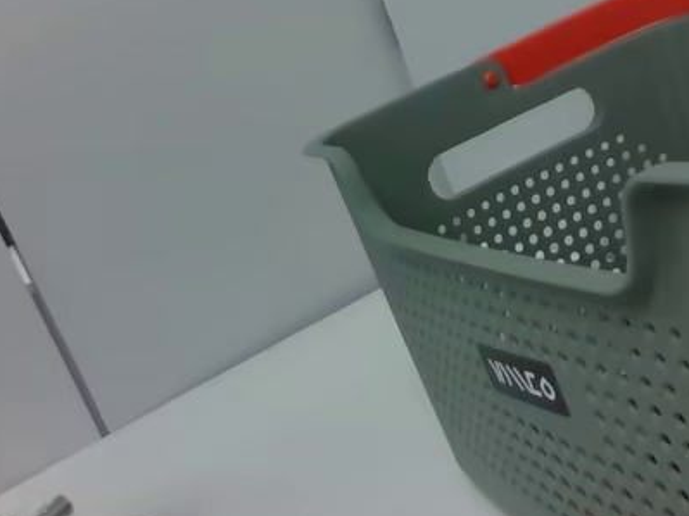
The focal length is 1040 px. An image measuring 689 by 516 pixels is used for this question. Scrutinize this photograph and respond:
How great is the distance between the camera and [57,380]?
2.832 feet

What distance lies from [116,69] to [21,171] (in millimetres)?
111

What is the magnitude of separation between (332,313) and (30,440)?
0.275 m

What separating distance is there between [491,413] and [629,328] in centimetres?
15.2

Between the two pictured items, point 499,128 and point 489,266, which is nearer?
point 489,266

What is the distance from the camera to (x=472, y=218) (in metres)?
0.591

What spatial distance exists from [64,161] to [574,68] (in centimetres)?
43.0

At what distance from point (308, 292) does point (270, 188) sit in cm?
10.0

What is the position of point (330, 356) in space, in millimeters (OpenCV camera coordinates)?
(-11, 79, 837)

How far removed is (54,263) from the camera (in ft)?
2.781

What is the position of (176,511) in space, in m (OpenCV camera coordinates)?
(-0.108, 0.164, 0.686)

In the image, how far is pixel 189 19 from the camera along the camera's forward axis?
2.803 ft

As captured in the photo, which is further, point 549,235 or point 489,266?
point 549,235

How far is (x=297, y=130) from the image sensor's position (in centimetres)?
90.3

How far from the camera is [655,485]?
14.02 inches

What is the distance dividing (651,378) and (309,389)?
48.1 centimetres

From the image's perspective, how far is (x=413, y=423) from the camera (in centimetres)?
66.6

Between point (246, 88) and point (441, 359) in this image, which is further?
point (246, 88)

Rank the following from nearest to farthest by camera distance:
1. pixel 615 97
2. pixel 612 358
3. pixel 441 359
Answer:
pixel 612 358
pixel 441 359
pixel 615 97

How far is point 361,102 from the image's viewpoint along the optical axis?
92.2 cm

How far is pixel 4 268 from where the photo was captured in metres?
0.834

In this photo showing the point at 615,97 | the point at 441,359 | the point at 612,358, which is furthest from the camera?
the point at 615,97

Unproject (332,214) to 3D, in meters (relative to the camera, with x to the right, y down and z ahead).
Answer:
(-0.011, -0.038, 0.928)
